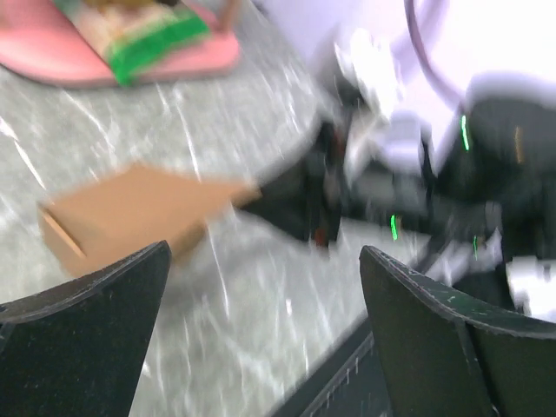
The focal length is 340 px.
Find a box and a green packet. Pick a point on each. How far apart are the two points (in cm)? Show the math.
Box: pixel (93, 226), depth ≈ 25.8 cm
Green packet: pixel (132, 39), depth ≈ 44.0 cm
Difference across the image ≈ 24.1 cm
Depth difference = 44.0 - 25.8 = 18.2 cm
Straight-line distance = sqrt(difference across the image^2 + depth difference^2) = sqrt(24.1^2 + 18.2^2) = 30.2 cm
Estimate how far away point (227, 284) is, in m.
0.40
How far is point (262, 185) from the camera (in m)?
0.29
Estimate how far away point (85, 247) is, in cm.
26.3
